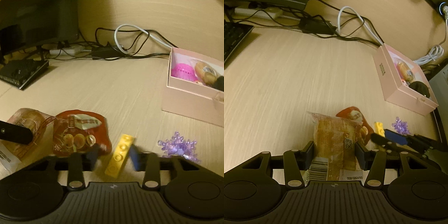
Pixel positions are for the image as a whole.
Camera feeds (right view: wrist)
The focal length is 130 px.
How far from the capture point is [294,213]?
0.041 meters

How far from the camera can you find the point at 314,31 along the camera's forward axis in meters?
0.325

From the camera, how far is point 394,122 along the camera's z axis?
0.932ft

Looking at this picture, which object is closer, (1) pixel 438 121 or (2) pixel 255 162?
(2) pixel 255 162

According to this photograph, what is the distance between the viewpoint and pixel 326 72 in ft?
0.884

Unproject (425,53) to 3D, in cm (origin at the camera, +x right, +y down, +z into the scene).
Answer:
(33.4, -21.9, 40.2)

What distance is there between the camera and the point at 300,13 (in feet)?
1.054

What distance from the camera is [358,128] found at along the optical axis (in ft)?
0.519

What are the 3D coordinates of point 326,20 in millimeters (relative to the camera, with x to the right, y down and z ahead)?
(-27, -273, 347)

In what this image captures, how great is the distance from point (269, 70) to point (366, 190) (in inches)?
9.22

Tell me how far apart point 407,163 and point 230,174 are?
106 millimetres

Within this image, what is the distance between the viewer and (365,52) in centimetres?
38.6

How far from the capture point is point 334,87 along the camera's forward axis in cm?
25.9

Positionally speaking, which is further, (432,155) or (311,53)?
(311,53)

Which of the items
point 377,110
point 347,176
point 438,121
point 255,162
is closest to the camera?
point 255,162

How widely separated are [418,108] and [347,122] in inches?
10.92

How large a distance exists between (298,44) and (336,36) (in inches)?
5.10

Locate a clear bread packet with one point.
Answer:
(334, 135)
